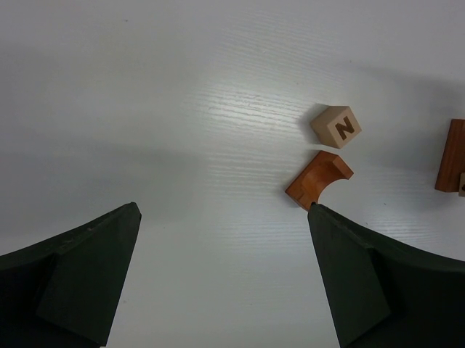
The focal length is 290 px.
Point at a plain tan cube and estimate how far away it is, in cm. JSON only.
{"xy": [336, 126], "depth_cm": 26.6}
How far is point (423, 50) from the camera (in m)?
0.31
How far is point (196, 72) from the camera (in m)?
0.25
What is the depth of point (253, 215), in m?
0.30
